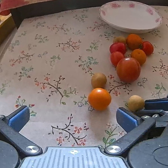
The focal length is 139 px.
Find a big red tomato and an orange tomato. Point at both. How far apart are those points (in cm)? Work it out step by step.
Big red tomato: pixel (128, 70), depth ≈ 20.9 cm
Orange tomato: pixel (99, 99), depth ≈ 19.0 cm
Difference in the image plane ≈ 6.6 cm
Depth difference = 20.9 - 19.0 = 1.9 cm
Total distance = √(difference in the image plane² + depth difference²) = √(6.6² + 1.9²) = 6.9 cm
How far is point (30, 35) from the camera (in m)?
0.37
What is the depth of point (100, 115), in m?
0.20
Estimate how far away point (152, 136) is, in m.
0.08
